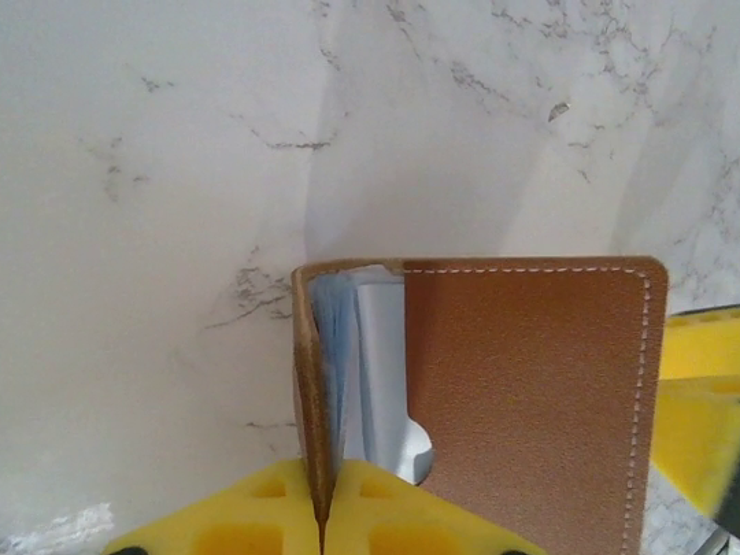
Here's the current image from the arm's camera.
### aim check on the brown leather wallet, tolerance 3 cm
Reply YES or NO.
NO

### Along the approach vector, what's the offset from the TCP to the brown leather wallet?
roughly 4.1 cm

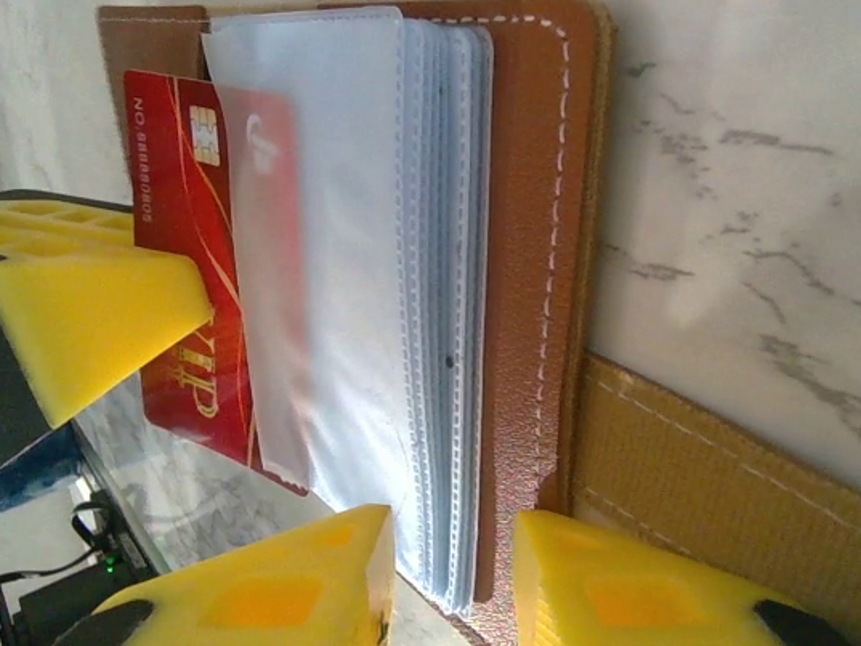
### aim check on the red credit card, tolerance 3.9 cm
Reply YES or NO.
NO

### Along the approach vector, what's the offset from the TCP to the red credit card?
roughly 5.4 cm

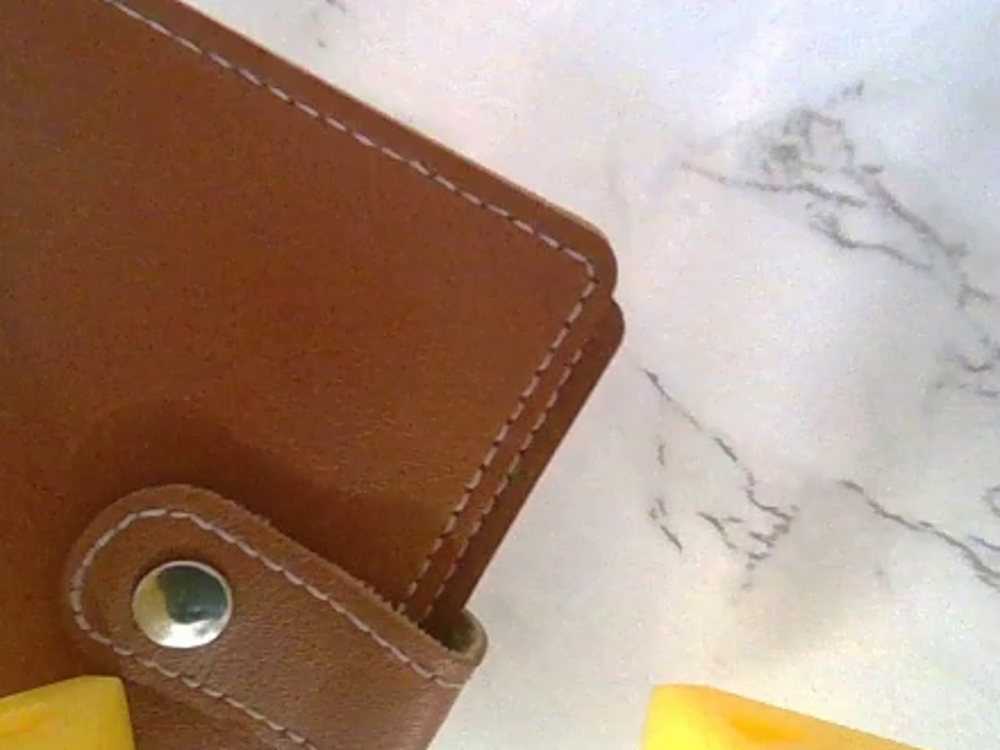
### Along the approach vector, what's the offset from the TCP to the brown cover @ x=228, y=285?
roughly 1.2 cm

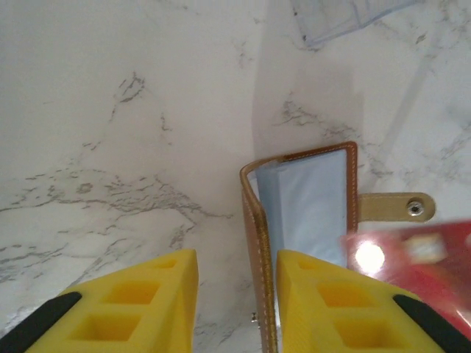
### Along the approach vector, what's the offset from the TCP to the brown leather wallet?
roughly 9.9 cm

